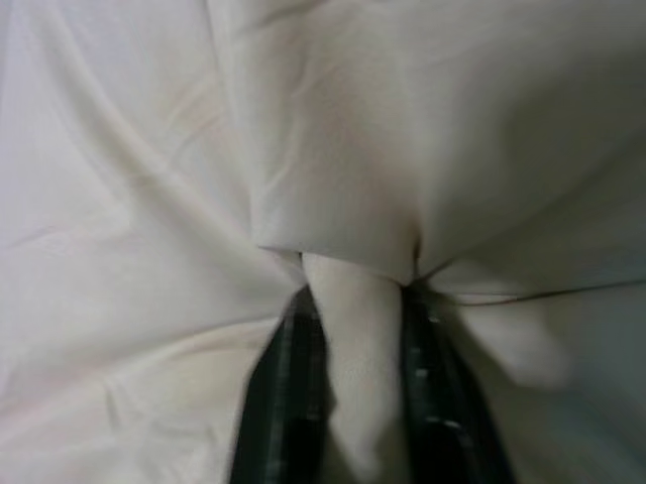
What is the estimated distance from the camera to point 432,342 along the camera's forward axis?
2.85 inches

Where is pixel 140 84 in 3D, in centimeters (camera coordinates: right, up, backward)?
(-4.4, 3.6, -9.8)

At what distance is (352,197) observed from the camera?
0.075 metres

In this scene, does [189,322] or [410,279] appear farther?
[189,322]

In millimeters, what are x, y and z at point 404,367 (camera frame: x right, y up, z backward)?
(14, -23, -73)

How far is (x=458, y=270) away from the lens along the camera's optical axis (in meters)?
0.086

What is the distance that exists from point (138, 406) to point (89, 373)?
2.3cm

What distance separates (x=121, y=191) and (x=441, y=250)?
8.2 cm

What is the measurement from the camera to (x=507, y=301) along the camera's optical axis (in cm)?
8.9

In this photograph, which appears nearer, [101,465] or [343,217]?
[343,217]

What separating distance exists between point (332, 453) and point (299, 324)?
2.2 cm

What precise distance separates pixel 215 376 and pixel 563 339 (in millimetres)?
83

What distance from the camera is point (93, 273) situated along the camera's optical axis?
120 mm

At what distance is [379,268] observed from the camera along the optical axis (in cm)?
8.1

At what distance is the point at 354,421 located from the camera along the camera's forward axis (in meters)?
0.070

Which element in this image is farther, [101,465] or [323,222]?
[101,465]

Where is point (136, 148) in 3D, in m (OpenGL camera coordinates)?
(-0.048, 0.022, -0.104)

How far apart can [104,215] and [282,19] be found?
0.077 metres

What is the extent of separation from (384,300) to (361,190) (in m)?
0.021

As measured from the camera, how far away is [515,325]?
0.292 feet

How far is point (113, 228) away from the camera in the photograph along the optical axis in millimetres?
113
